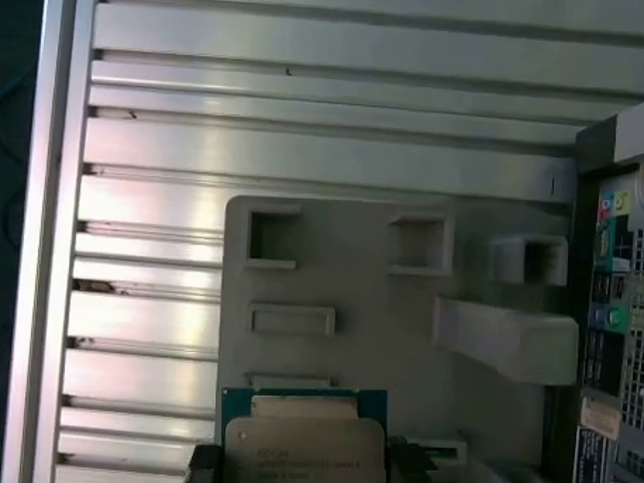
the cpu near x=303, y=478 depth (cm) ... 14.4
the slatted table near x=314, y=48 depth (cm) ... 38.2
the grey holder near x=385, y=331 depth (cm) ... 37.3
